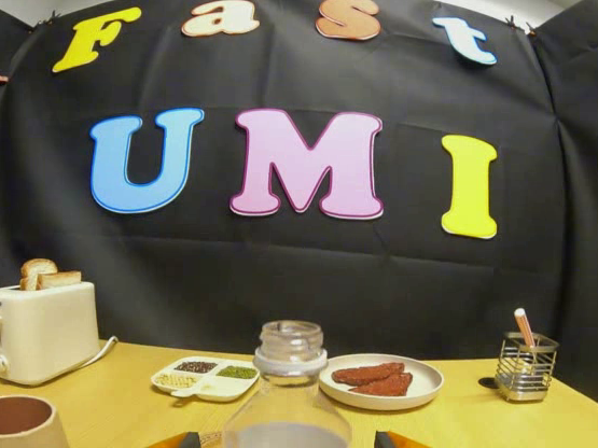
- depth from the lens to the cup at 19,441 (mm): 119
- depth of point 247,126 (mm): 843
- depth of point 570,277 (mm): 748
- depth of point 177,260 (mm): 794
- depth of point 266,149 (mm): 831
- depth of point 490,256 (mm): 778
